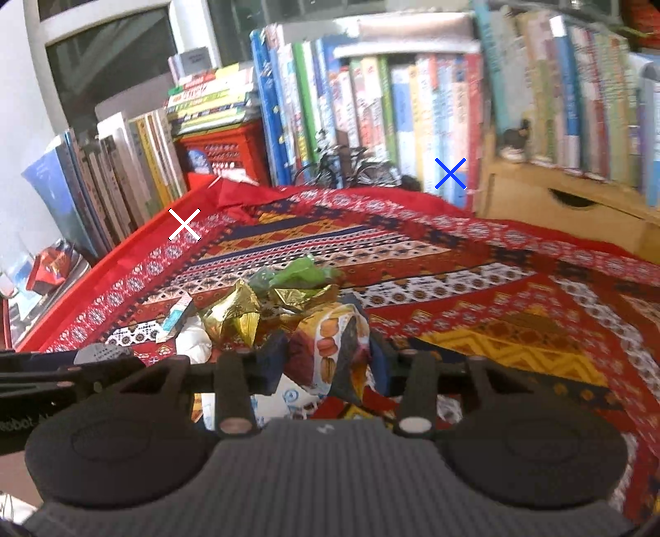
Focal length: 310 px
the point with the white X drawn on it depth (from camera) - 18 inches
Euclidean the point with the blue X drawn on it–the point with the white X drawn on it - 17 inches
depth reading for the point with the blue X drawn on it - 16 inches
